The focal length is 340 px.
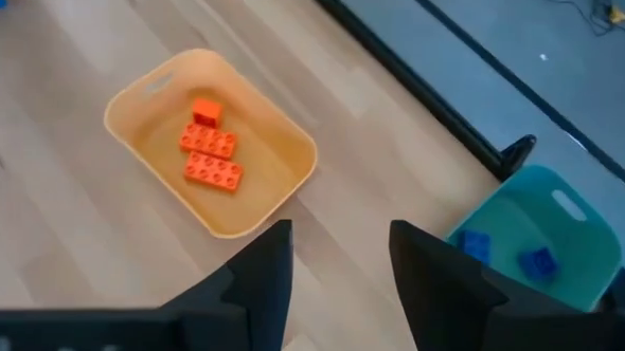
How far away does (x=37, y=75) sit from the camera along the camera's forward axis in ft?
1.451

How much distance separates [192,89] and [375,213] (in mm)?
285

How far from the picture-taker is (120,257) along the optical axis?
0.378 metres

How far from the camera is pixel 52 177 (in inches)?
15.67

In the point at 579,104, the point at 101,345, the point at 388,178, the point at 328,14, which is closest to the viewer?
the point at 101,345

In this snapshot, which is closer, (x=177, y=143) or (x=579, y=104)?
(x=177, y=143)

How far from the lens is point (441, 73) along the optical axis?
5.342ft

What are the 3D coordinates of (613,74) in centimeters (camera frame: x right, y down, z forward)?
(161.2, -54.0, 182.9)

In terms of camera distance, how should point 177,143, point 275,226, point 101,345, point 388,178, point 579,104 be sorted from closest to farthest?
point 101,345 < point 275,226 < point 177,143 < point 388,178 < point 579,104

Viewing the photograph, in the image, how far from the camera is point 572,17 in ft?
6.331

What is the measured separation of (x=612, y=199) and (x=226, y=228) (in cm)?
186.4

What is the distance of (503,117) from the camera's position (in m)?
1.600

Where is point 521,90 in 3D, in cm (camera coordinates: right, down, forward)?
(102.9, -41.9, 168.1)

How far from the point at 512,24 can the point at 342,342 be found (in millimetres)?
2044

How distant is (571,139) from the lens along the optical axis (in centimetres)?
163.0

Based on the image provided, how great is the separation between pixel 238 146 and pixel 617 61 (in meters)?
2.335

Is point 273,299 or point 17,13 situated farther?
point 17,13

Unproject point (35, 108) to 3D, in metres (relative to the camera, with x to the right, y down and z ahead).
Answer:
(-0.350, -0.085, 0.425)

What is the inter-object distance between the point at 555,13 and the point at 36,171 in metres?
2.448

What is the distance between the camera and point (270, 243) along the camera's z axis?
0.084 meters

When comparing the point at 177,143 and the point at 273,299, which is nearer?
the point at 273,299

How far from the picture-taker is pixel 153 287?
1.222 feet

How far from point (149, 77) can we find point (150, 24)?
17.4 cm
